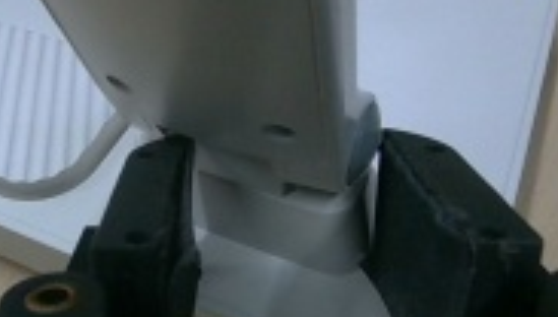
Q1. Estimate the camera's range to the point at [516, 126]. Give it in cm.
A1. 13 centimeters.

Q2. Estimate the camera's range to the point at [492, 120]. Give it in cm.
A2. 13 centimeters.

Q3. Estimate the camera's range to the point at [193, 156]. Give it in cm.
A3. 9 centimeters.

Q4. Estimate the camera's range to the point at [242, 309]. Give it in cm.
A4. 11 centimeters.

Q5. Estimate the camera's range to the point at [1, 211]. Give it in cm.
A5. 12 centimeters.

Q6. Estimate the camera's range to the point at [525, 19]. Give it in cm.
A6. 15 centimeters.

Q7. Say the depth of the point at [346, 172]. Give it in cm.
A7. 8 centimeters.

